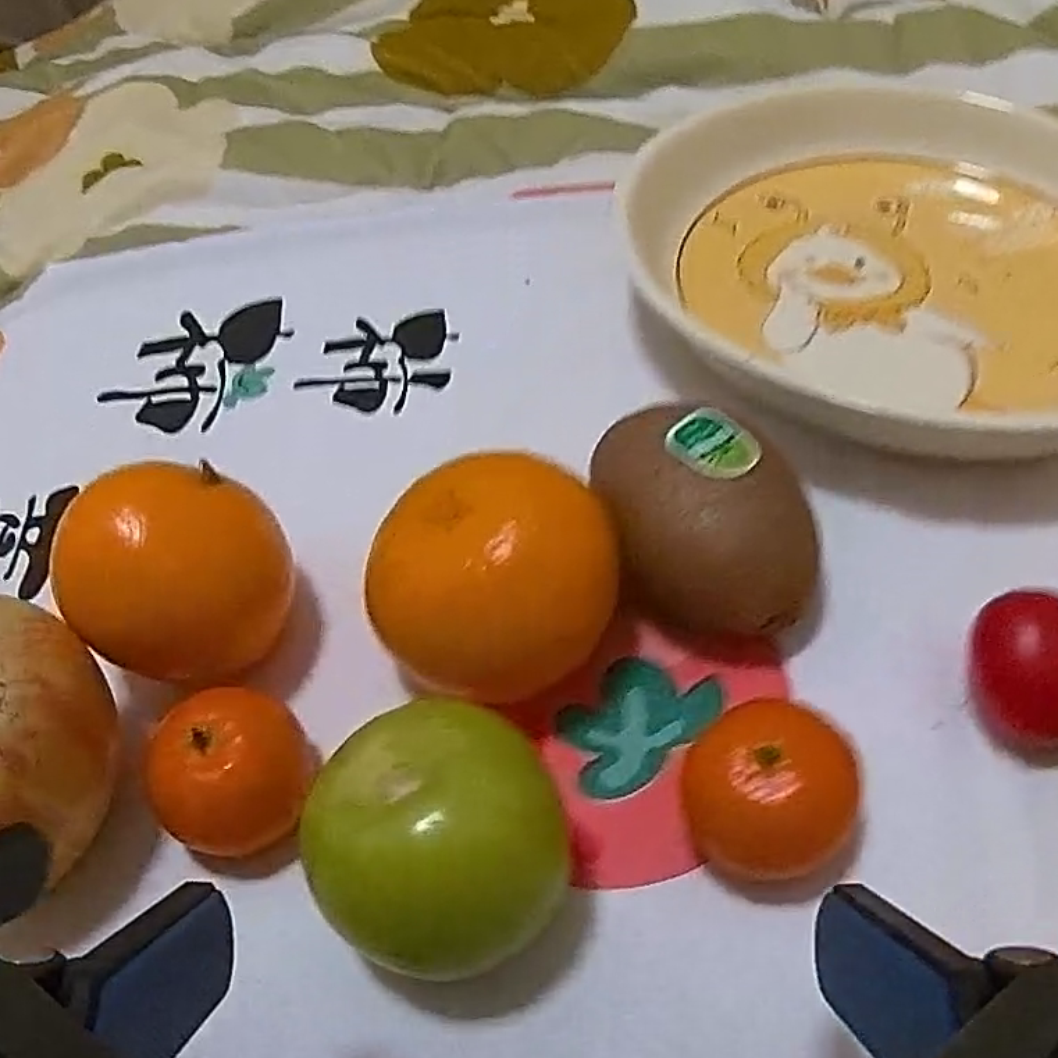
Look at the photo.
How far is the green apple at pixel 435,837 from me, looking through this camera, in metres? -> I'd say 0.183 metres.
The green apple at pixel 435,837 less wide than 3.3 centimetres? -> no
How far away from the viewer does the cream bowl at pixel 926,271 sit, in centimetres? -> The depth is 30.9 centimetres.
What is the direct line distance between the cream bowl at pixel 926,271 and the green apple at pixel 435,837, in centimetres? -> Somewhere around 25.4 centimetres.
